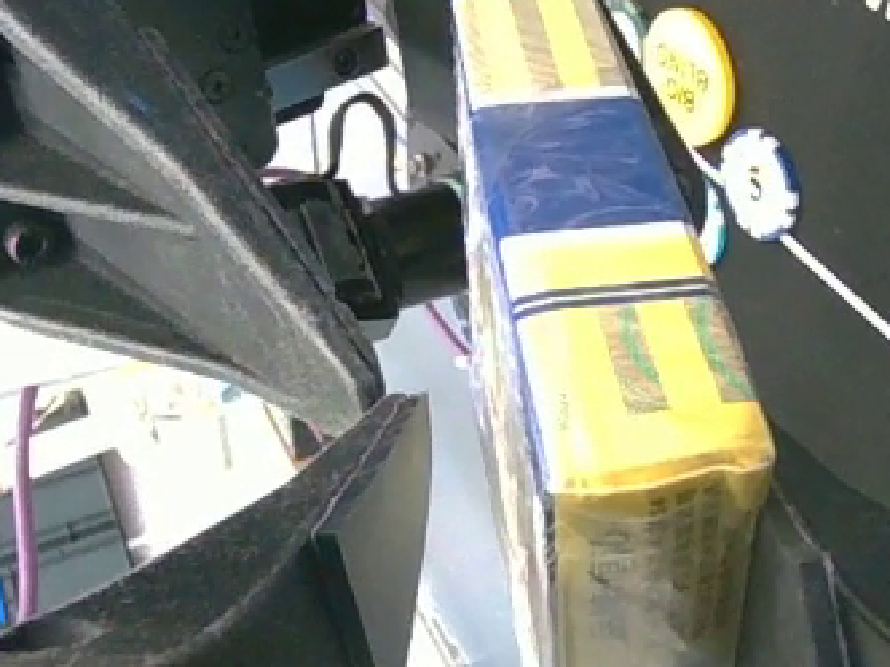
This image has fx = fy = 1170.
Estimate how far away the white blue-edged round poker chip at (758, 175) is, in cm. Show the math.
Physical size ≈ 3.9 cm
Edge pixels: (748, 128), (772, 238)
Size in pixels = √((772 − 748)² + (238 − 128)²) = 113 px
Distance = focal length × physical size / size in pixels = 1170 × 3.9 / 113 = 40.4 cm
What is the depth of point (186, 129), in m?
0.149
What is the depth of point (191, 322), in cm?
16.9
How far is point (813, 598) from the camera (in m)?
0.085
